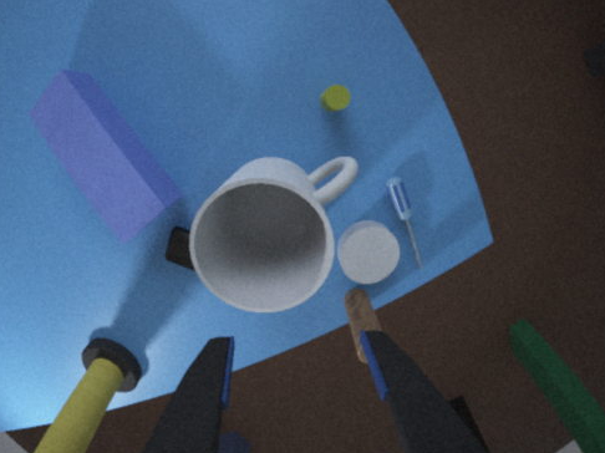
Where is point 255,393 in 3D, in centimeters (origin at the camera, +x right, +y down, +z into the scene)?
(-24.4, 94.2, 159.0)

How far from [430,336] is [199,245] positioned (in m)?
1.61

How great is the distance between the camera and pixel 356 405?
1650mm

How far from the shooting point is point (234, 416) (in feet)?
5.43

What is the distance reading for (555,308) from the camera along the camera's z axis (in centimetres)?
151.9

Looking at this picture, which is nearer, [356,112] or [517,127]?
[356,112]

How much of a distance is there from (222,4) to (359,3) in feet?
0.41

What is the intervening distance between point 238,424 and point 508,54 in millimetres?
2495

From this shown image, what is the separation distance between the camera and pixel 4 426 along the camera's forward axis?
0.45 metres

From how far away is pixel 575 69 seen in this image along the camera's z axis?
107.8 cm

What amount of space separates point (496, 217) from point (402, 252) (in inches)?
50.81

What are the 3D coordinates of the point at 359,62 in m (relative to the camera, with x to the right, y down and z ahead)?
(0.054, -0.146, 0.256)

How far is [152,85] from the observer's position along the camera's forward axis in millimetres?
252

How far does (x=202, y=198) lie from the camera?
289 millimetres

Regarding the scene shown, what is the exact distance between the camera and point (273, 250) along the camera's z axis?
0.954ft
